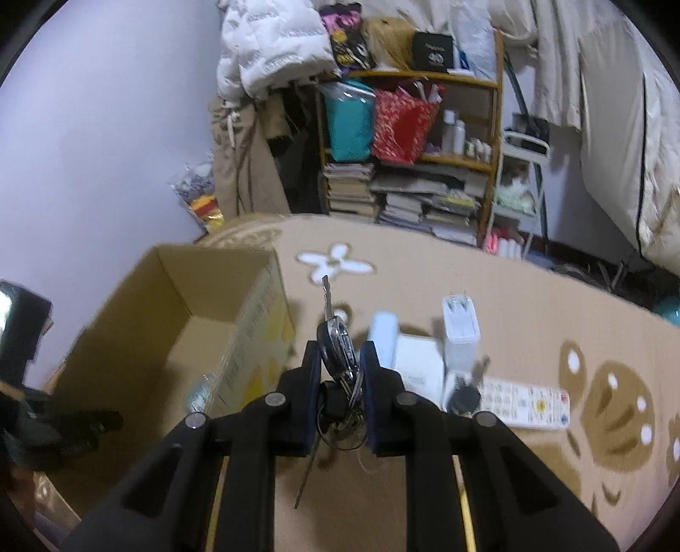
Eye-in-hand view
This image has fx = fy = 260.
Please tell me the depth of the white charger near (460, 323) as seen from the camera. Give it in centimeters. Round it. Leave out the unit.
21
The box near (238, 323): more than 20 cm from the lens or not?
No
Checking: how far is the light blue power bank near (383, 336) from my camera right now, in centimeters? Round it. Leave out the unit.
24
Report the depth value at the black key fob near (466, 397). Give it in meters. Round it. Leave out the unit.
0.18
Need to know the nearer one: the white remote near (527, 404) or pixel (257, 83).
white remote near (527, 404)
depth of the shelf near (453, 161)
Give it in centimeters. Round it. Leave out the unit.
82
